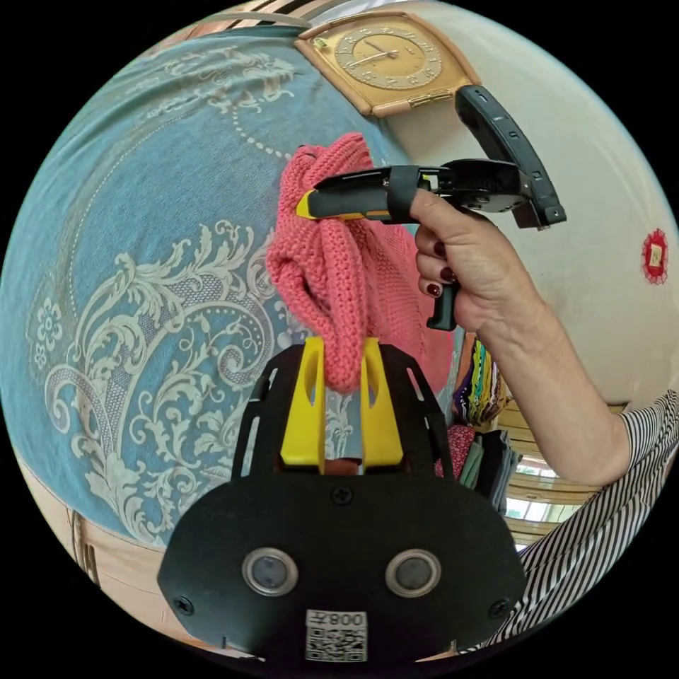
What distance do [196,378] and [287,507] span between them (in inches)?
7.69

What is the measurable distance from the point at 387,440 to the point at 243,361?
0.664 feet

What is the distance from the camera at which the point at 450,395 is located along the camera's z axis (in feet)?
2.990

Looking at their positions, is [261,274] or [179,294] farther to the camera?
[261,274]

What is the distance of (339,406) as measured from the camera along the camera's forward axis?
14.06 inches

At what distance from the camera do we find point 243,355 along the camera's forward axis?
0.219m

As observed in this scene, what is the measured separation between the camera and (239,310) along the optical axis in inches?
8.34

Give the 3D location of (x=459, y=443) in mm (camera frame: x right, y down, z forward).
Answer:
(584, 481, 812)

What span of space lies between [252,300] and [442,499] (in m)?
0.247

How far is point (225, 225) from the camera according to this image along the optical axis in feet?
0.605

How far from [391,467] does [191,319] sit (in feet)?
0.719

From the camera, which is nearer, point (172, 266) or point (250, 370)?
point (172, 266)

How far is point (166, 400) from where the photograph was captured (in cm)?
15.4

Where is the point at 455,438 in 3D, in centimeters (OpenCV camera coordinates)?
(57.4, 46.6, 84.3)

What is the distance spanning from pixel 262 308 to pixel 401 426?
8.49 inches

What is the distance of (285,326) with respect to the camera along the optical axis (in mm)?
259

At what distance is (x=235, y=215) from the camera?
190mm

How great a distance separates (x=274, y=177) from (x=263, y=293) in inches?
6.97

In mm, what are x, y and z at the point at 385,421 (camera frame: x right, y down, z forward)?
(18, 30, 75)

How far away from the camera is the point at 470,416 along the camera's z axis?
97.8 centimetres
